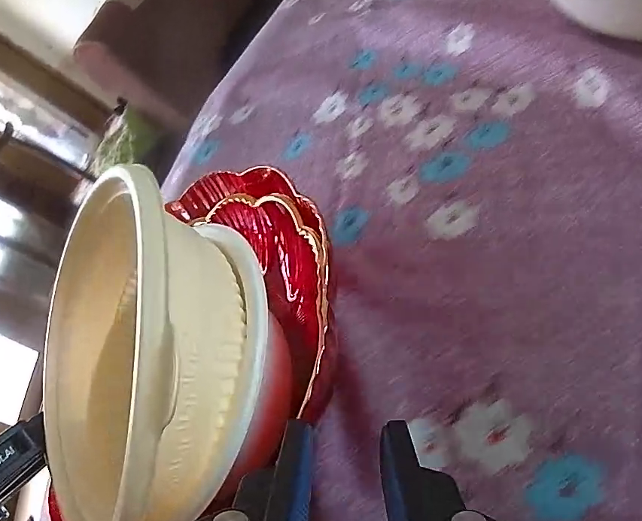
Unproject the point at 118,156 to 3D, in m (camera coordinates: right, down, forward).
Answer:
(-0.827, -0.441, 1.742)

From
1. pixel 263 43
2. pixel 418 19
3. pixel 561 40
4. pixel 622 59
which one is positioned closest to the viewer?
pixel 622 59

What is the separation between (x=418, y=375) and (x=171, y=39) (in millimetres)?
1377

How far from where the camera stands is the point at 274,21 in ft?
1.452

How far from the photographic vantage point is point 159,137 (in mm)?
1418

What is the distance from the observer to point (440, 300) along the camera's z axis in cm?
16.9

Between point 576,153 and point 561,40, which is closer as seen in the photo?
point 576,153

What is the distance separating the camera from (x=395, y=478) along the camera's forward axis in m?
0.089

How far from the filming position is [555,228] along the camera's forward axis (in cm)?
15.1

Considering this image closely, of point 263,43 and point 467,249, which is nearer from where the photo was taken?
point 467,249

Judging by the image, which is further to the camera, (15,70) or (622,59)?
(15,70)

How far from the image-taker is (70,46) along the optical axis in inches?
102.91

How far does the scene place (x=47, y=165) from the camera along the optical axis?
56.22 inches

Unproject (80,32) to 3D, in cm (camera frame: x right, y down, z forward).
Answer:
(-156.5, -153.0, 246.7)

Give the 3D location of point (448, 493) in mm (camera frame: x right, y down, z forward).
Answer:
(26, 47, 82)

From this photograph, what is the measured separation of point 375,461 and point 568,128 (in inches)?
5.98

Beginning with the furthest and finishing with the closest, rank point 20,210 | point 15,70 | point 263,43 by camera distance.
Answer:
point 15,70
point 20,210
point 263,43

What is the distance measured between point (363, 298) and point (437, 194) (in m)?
0.055

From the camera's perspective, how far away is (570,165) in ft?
0.520

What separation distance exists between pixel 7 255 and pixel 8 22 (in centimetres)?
167.9

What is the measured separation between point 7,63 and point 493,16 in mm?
3475

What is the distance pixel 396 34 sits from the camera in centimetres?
28.4

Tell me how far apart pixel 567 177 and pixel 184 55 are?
53.80 inches
